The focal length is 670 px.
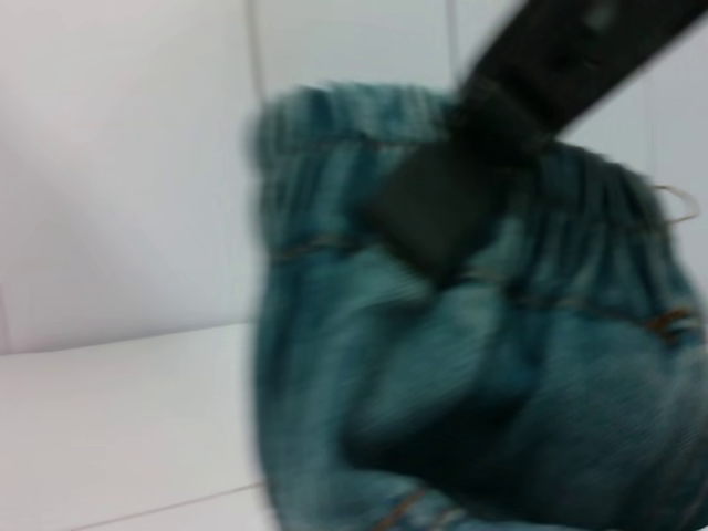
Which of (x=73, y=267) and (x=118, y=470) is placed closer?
(x=118, y=470)

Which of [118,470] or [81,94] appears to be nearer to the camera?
[118,470]

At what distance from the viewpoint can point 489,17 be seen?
103.6 cm

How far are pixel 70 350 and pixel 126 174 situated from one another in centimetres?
25.8

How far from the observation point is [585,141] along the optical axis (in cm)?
103.7

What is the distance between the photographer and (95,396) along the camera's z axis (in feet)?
2.40

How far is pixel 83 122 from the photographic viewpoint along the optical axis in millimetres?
886

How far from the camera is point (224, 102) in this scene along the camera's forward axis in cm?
93.6

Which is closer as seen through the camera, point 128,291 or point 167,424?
point 167,424

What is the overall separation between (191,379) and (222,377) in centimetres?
3.5

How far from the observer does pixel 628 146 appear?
3.170 ft

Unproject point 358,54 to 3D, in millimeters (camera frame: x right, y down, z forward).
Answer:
(18, -312, 982)

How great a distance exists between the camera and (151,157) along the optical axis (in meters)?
0.92

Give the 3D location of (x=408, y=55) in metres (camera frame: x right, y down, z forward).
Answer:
(0.092, -0.318, 1.007)

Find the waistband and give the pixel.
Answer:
(332,122)

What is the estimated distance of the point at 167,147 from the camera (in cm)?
92.5

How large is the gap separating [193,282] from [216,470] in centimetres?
51.1

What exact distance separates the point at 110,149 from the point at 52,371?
29.8 centimetres
